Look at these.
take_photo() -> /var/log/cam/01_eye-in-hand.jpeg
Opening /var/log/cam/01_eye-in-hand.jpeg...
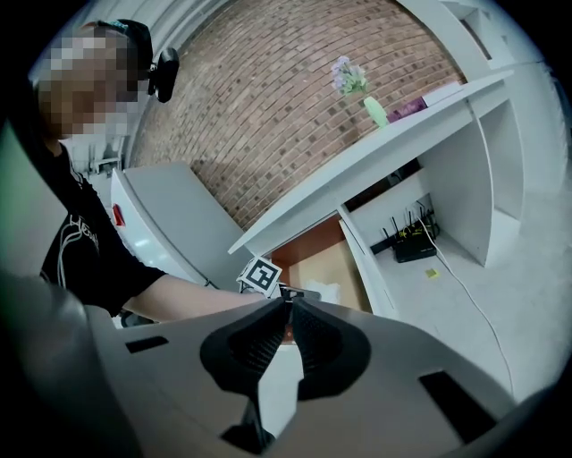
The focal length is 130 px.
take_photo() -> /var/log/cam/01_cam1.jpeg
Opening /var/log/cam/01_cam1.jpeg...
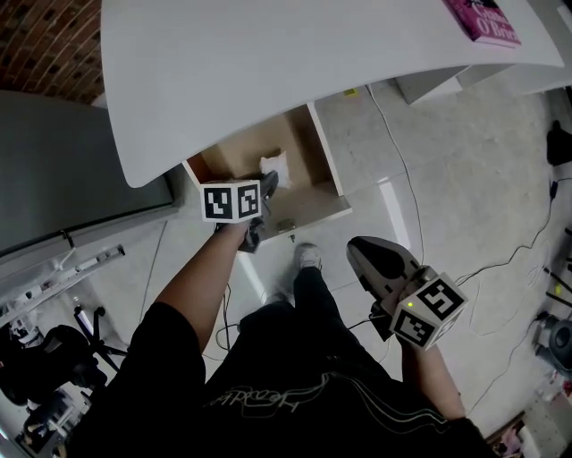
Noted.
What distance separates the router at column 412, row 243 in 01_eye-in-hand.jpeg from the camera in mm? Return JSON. {"answer_mm": 705}
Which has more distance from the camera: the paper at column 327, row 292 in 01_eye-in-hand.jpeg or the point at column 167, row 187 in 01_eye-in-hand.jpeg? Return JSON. {"answer": "point at column 167, row 187 in 01_eye-in-hand.jpeg"}
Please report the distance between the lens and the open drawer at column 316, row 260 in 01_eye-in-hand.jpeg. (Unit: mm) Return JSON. {"answer_mm": 479}
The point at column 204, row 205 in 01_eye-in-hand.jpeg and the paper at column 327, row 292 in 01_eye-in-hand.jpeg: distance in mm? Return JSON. {"answer_mm": 979}
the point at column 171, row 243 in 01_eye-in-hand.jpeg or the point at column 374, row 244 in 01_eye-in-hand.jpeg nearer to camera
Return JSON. {"answer": "point at column 171, row 243 in 01_eye-in-hand.jpeg"}
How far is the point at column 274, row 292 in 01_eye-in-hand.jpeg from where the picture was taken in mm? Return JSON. {"answer_mm": 266}
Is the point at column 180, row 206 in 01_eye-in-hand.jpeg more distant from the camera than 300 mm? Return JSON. {"answer": true}
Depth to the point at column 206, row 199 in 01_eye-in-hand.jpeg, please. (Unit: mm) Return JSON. {"answer_mm": 945}
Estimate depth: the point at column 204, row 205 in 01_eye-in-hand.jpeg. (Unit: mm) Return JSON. {"answer_mm": 897}
